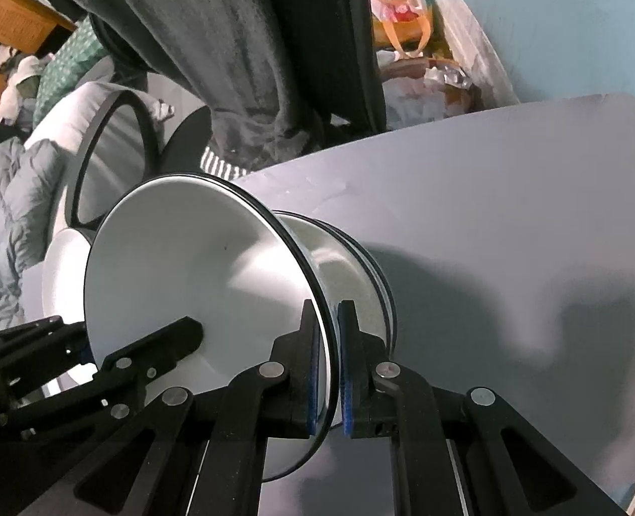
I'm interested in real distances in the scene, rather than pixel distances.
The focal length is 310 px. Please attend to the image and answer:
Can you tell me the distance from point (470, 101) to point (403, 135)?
47.4 cm

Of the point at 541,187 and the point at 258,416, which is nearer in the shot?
the point at 258,416

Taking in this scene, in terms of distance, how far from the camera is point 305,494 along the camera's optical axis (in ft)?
0.681

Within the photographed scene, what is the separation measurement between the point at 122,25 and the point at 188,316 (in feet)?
1.153

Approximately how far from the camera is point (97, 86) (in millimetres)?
760

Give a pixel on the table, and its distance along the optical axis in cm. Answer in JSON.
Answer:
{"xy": [513, 209], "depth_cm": 15.8}

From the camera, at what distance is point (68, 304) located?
0.277 metres

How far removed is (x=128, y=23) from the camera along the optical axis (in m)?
0.231

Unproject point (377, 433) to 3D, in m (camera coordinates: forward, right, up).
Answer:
(0.069, 0.015, -0.045)

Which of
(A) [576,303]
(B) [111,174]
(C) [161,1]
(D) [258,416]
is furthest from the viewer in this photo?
(B) [111,174]

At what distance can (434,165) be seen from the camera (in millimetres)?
172

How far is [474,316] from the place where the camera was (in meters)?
0.168

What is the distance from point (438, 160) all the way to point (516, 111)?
0.218 feet

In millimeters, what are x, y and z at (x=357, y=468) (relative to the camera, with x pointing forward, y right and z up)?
(193, 28, -158)

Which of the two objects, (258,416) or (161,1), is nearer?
(258,416)

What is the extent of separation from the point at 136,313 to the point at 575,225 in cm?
24.9

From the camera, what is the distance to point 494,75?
400 millimetres

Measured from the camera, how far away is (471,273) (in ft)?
0.551
